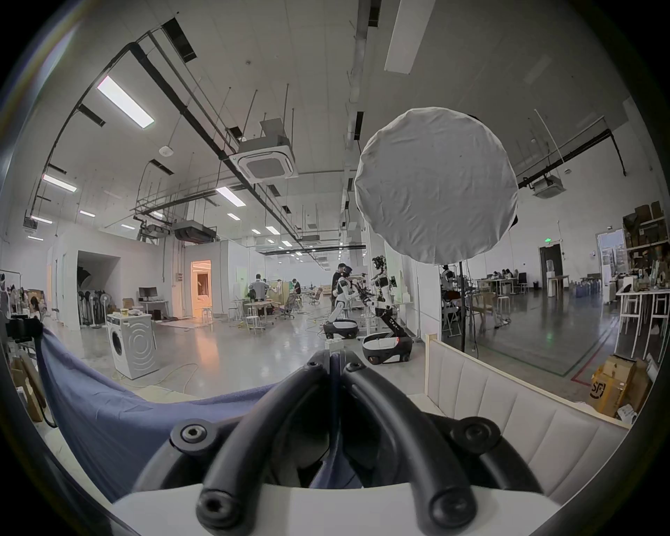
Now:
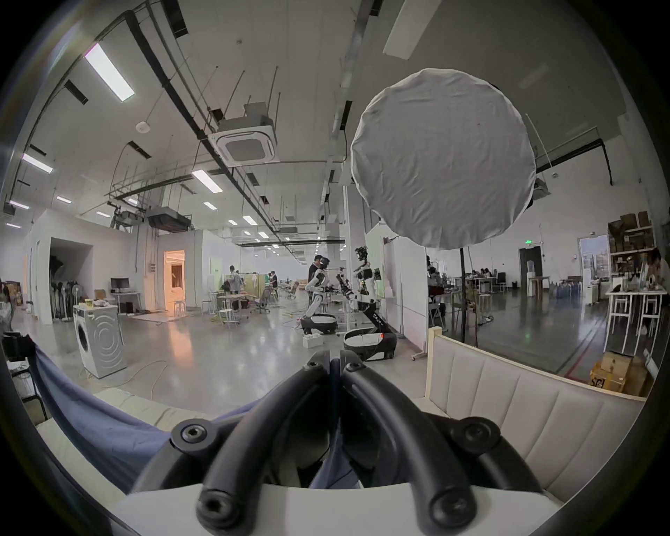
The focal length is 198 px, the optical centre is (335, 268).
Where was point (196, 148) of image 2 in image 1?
[218, 165]
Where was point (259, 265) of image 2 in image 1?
[283, 272]
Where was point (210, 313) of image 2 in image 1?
[237, 319]
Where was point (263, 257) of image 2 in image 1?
[287, 264]
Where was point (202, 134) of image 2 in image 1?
[223, 154]
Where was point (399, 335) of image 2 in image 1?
[416, 339]
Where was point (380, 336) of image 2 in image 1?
[396, 340]
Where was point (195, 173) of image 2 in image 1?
[218, 189]
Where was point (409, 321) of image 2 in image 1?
[425, 325]
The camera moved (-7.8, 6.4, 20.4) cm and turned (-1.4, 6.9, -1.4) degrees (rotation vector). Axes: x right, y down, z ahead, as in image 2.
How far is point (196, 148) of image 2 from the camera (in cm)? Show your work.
Same point in image 1: (218, 165)
Lens distortion: too large to triangulate
Estimated depth ≈ 419.4 cm
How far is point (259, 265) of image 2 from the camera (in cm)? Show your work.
Same point in image 1: (283, 272)
Lens distortion: small
Corrected for the turn = (283, 272) rotated by (1.4, -6.9, 1.4) degrees = (257, 266)
Shift in x = 257 - 259 = -2 px, too small to triangulate
Estimated depth ≈ 687.4 cm
